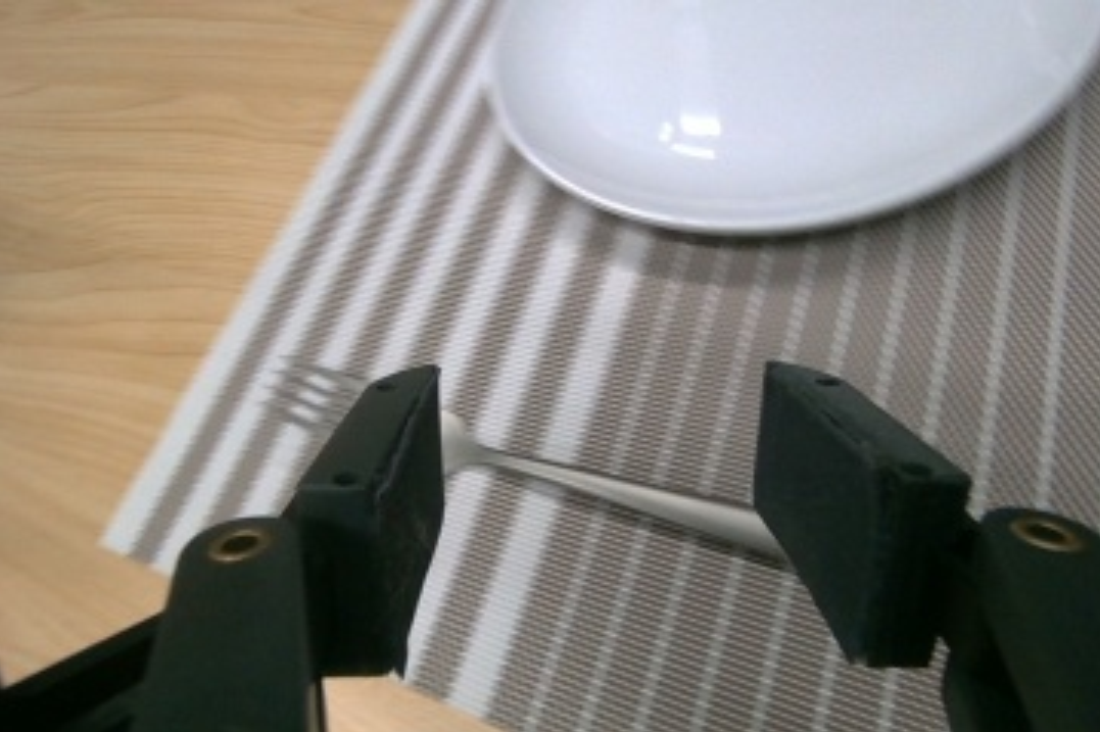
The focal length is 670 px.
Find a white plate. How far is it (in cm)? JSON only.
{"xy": [730, 114], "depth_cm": 23.1}
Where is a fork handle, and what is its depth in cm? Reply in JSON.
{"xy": [727, 522], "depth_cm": 17.4}
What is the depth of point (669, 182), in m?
0.220
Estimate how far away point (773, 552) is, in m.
0.168
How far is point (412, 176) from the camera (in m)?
0.263
